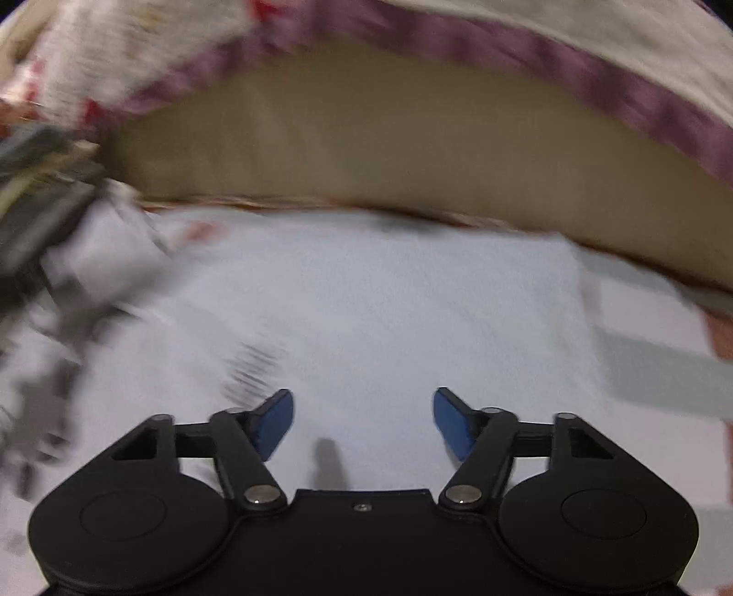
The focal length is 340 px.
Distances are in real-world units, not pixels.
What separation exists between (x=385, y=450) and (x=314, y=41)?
34.4 cm

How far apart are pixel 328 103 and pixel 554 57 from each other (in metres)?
0.22

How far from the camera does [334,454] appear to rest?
0.16 m

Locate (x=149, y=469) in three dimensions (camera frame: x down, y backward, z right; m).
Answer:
(0.031, -0.058, -0.045)

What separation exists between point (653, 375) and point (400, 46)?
319 millimetres

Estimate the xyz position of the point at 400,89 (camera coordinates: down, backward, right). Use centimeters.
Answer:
(-21.2, -26.1, 3.4)

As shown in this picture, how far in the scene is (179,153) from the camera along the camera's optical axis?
1.412 ft

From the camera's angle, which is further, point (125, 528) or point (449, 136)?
point (449, 136)

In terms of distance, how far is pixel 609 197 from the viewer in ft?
0.81

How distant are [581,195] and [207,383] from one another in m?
0.34

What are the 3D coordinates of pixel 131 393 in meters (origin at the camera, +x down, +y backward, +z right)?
(0.050, -0.203, -0.164)

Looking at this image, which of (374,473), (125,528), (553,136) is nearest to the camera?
(125,528)

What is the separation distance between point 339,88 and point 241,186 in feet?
0.69

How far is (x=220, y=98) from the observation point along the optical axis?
334 mm

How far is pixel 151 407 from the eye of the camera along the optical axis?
0.19 m

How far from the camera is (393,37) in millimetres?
218

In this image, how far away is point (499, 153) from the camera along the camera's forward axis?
0.27 meters

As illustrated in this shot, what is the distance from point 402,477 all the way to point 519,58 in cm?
30.4

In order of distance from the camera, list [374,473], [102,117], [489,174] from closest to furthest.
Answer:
[374,473]
[489,174]
[102,117]

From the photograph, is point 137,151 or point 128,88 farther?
point 137,151

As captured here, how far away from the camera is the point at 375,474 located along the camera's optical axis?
0.495 feet

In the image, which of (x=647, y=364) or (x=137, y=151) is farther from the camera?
(x=137, y=151)

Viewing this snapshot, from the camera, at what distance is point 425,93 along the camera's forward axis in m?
0.26
